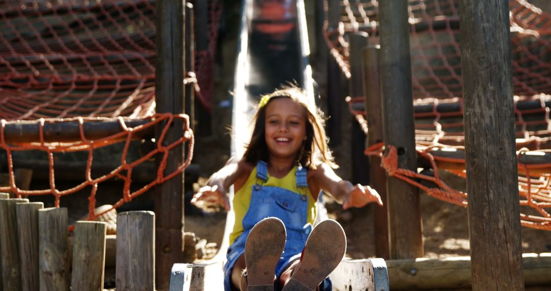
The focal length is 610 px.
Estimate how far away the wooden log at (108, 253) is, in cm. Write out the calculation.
Edges: (69, 251), (115, 251)
True size ≈ 24.3 cm
Apparent size = 115 − 69 = 46 px
Depth = focal length × true size ÷ apparent size = 610 × 24.3 ÷ 46 = 322.2 cm
